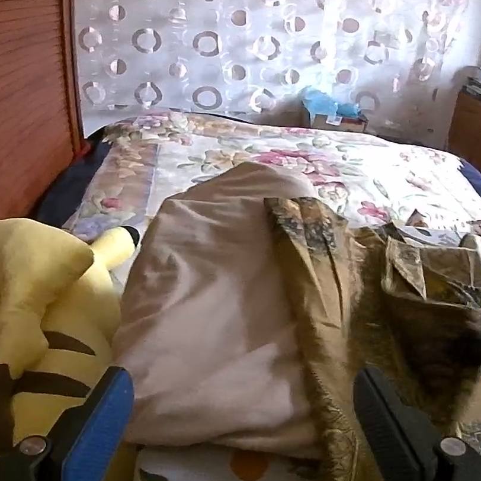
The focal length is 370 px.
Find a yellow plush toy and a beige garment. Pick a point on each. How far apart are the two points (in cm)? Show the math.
Yellow plush toy: pixel (42, 314), depth ≈ 32.3 cm
Beige garment: pixel (207, 344), depth ≈ 21.4 cm
Gap in the image plane ≈ 17.5 cm
Depth gap = 32.3 - 21.4 = 10.9 cm
Total distance = √(gap in the image plane² + depth gap²) = √(17.5² + 10.9²) = 20.6 cm
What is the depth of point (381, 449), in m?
0.088
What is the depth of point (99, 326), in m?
0.384
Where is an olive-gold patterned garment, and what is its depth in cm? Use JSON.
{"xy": [388, 301], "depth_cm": 25.8}
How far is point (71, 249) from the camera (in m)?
0.368
